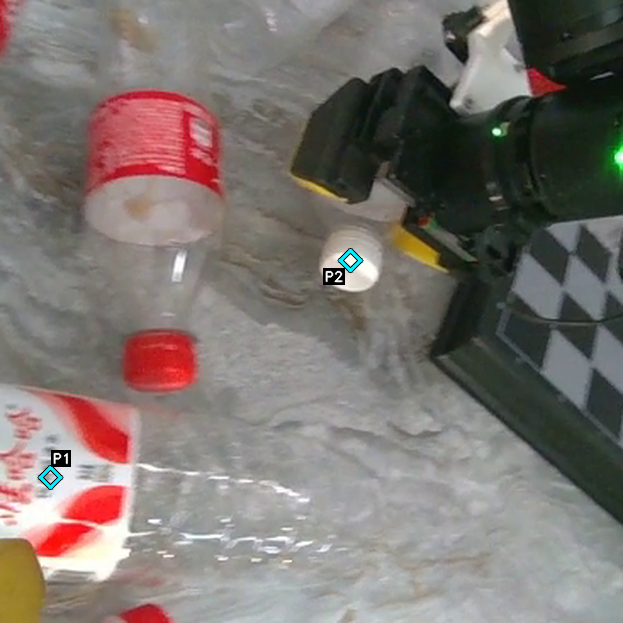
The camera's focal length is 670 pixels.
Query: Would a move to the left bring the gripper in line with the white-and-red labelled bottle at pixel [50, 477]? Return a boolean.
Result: true
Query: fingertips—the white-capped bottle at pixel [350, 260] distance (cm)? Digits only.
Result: 26.5
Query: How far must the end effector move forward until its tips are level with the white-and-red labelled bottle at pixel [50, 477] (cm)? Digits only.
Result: 10.0
